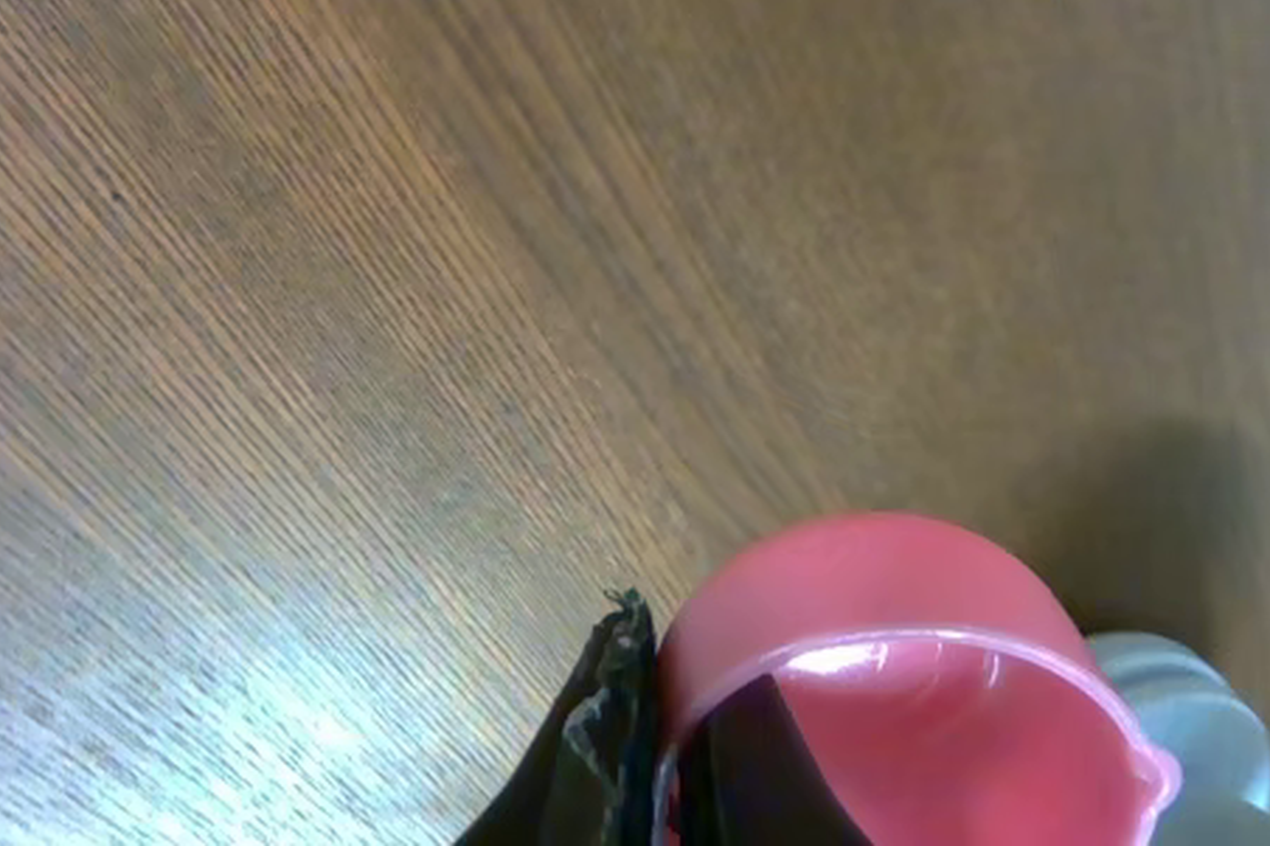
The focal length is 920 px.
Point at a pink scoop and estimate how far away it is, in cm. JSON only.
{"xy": [976, 743], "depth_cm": 10.1}
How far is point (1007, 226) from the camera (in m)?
0.238
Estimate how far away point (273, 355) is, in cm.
17.9
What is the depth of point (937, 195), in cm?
22.6
